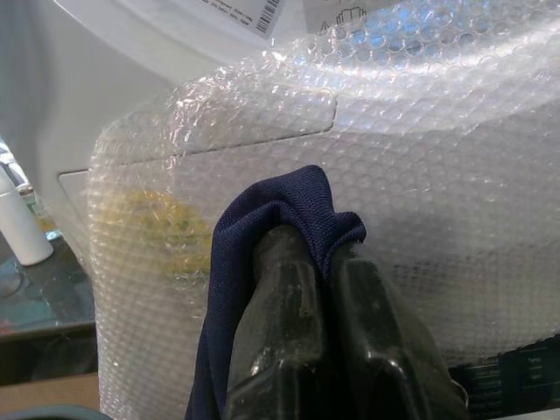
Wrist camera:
<question>How far off is the spot at pixel 240,122 from the spot at pixel 356,219? Report lengths in centimeters. Use a full sentence.</question>
<answer>Between the spot at pixel 356,219 and the spot at pixel 240,122, the distance is 12.0 cm.</answer>
<question>How much distance separates the camera from the spot at pixel 240,122? Report lengths in centimeters. Use a full sentence.</question>
<answer>In this image, the depth of the spot at pixel 240,122 is roughly 19.3 cm.</answer>
<question>Tell me: the spot at pixel 388,29 or the spot at pixel 356,219, which is nearer the camera? Use a full sentence.</question>
<answer>Comparing the spot at pixel 388,29 with the spot at pixel 356,219, the nearer to the camera is the spot at pixel 356,219.</answer>
